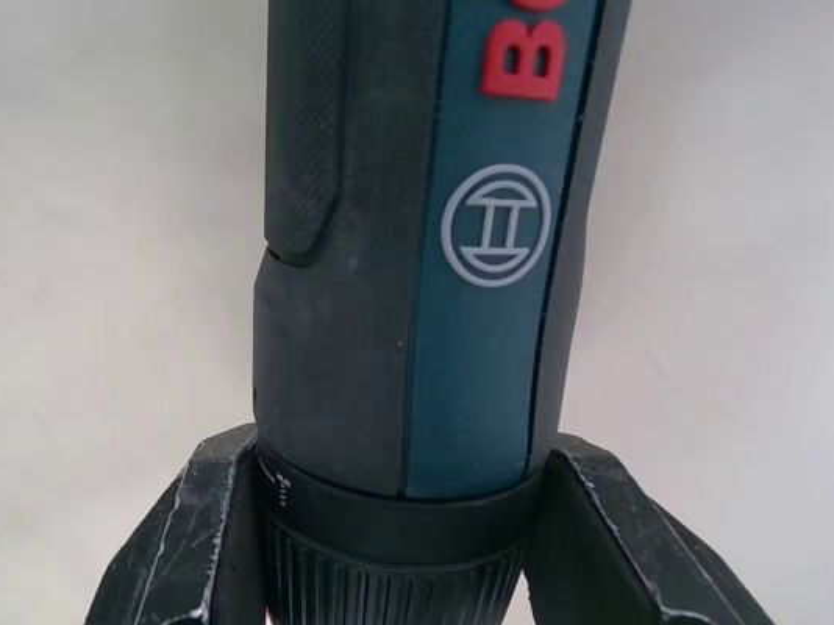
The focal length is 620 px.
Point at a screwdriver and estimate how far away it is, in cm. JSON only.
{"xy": [433, 125], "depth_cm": 5.8}
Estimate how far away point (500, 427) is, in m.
0.069
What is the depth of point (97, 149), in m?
0.093
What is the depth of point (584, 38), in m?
0.060
